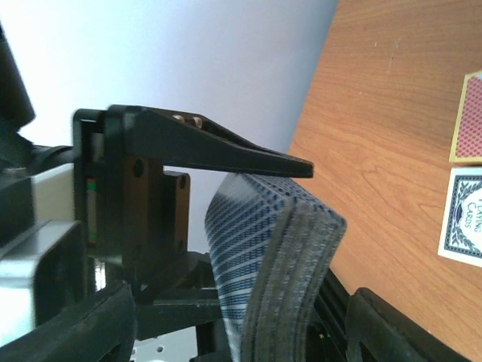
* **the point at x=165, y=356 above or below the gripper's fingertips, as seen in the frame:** Below.
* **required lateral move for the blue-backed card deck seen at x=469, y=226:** Right.
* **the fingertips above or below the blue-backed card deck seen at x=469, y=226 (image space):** Below.
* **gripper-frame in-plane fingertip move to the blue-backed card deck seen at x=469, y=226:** 0.149 m to the right; 0.039 m down.
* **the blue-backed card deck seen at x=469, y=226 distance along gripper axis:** 0.107 m.
